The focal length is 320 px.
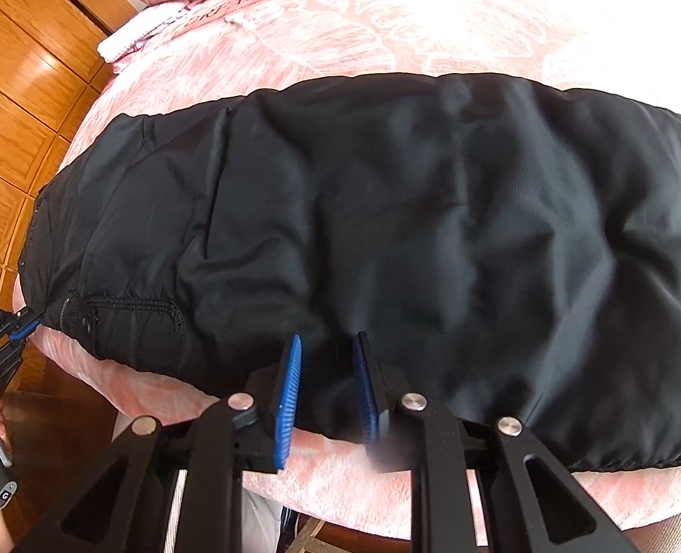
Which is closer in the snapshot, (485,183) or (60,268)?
(485,183)

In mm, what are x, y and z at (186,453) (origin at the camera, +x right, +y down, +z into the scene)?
(-38, 45, 64)

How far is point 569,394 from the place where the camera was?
0.09 meters

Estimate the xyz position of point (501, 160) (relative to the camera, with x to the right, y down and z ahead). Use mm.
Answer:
(73, -52, 123)

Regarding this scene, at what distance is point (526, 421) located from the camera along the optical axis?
9.4 cm

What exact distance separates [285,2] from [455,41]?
274 millimetres

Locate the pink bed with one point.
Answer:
(377, 31)

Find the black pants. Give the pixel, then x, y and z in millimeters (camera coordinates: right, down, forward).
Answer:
(403, 247), at (26, -12, 129)

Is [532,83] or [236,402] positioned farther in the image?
[532,83]

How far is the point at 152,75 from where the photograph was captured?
0.38 metres

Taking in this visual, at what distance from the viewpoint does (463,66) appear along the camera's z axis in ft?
0.59

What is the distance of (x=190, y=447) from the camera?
0.213 feet

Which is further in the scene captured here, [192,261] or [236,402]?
[192,261]

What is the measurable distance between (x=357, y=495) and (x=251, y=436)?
3.35 inches

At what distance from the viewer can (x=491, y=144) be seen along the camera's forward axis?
126mm

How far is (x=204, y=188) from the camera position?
0.18 m

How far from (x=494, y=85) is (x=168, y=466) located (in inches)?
8.40

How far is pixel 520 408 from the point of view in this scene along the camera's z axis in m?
0.09

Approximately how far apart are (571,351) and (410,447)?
7.7cm
